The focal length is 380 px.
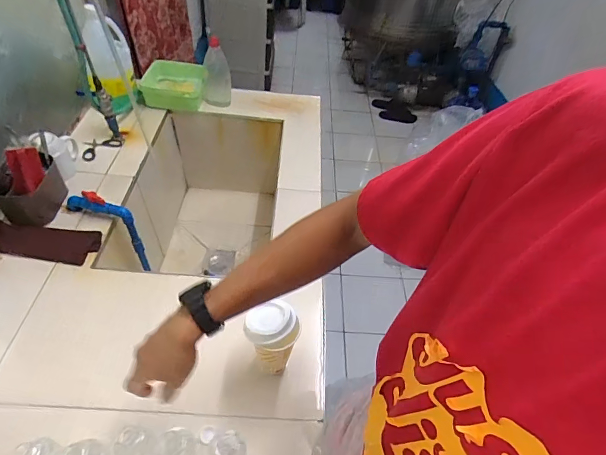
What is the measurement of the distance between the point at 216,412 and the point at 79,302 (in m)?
0.411

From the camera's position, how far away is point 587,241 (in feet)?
0.701

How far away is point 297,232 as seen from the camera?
1.553 feet

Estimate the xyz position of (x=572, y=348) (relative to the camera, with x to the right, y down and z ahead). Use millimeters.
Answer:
(146, 66, 206)

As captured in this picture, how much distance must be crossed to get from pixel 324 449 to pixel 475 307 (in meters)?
0.391

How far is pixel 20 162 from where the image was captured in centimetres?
86.6

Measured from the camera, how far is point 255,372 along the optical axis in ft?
2.382

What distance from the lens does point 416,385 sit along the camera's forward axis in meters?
0.338

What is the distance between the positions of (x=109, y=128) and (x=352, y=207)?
38.31 inches

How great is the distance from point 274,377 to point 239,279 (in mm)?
335

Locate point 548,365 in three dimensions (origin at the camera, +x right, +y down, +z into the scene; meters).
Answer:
(0.140, 0.079, 0.217)

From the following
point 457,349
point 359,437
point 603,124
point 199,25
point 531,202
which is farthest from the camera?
point 199,25

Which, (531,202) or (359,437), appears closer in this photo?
(531,202)

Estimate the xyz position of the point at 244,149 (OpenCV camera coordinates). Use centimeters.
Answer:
(-22.4, -29.9, 145.1)

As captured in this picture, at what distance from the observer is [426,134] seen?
217.0cm

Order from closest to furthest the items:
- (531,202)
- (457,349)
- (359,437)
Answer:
(531,202) < (457,349) < (359,437)

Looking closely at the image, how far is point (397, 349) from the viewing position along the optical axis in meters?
0.406

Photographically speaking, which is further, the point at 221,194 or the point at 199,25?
the point at 199,25

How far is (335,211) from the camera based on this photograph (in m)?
0.467

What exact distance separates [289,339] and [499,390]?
40.8cm

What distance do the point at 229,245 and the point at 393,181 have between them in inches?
43.60

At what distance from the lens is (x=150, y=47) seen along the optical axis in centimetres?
168.8

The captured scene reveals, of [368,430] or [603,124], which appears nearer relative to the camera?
[603,124]
